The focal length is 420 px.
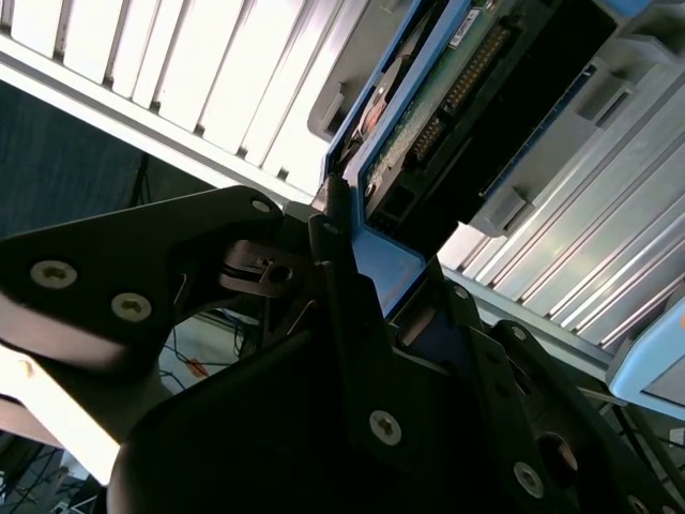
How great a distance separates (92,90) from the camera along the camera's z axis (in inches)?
13.69

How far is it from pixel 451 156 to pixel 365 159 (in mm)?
45

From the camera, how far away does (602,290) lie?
43.4cm

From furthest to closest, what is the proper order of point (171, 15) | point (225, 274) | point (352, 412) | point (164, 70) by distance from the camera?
point (164, 70) → point (171, 15) → point (225, 274) → point (352, 412)

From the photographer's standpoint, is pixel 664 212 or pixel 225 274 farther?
pixel 664 212

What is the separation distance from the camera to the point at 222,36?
1.064ft

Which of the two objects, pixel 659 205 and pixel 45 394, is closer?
pixel 45 394

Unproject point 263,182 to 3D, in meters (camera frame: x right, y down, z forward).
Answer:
(-0.070, -0.066, 0.386)

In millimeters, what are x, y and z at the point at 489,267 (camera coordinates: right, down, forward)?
(149, 13, 424)

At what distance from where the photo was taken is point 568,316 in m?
0.46

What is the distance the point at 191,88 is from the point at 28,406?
12.89 inches

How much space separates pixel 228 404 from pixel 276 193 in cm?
34.0

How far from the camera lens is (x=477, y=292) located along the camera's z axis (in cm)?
43.9

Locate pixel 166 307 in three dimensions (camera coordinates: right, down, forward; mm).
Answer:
(-29, 9, 71)

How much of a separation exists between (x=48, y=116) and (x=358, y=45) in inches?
48.17

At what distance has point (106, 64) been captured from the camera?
338 millimetres

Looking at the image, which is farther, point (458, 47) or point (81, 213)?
point (81, 213)

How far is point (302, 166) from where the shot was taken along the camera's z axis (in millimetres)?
377

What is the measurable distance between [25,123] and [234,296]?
144.9 cm

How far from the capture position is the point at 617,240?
15.87 inches

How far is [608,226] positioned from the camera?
1.299ft

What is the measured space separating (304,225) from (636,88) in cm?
31.3

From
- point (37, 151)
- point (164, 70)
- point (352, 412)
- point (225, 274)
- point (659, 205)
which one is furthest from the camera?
point (37, 151)
